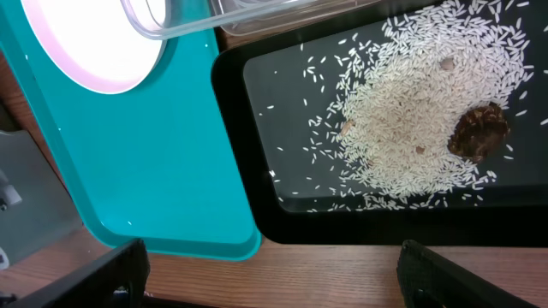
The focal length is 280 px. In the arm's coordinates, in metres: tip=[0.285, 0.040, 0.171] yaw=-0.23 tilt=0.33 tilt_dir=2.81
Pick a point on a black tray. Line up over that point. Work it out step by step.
Black tray: at (503, 222)
Spot straight below the gripper: (336, 120)
Gap right in the image ≈ 0.142 m
Gap up in the image ≈ -0.070 m
Image right, in the arm's axes = (cos(yaw), sin(yaw)) = (cos(-0.23), sin(-0.23)) = (0.974, -0.228)
Image up, in the arm's axes = (-sin(yaw), cos(yaw)) = (0.228, 0.974)
Move = gap right × image right + gap up × image up = 0.142 × (0.974, -0.228) + (-0.070) × (0.228, 0.974) = (0.122, -0.101) m
Target = tip + move = (0.285, 0.040) + (0.122, -0.101) = (0.407, -0.061) m
Length of the move = √(0.122² + (-0.101)²) = 0.158 m
Lined up before the move (within 0.02 m)? 0.158 ≥ 0.02, so no
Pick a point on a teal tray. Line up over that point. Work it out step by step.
Teal tray: at (138, 141)
Spot straight below the gripper: (336, 120)
Gap right in the image ≈ -0.239 m
Gap up in the image ≈ -0.051 m
Image right, in the arm's axes = (cos(yaw), sin(yaw)) = (cos(-0.23), sin(-0.23)) = (0.974, -0.228)
Image up, in the arm's axes = (-sin(yaw), cos(yaw)) = (0.228, 0.974)
Move = gap right × image right + gap up × image up = -0.239 × (0.974, -0.228) + (-0.051) × (0.228, 0.974) = (-0.244, 0.005) m
Target = tip + move = (0.285, 0.040) + (-0.244, 0.005) = (0.041, 0.045) m
Length of the move = √((-0.244)² + 0.005²) = 0.244 m
Lined up before the move (within 0.02 m)? 0.244 ≥ 0.02, so no
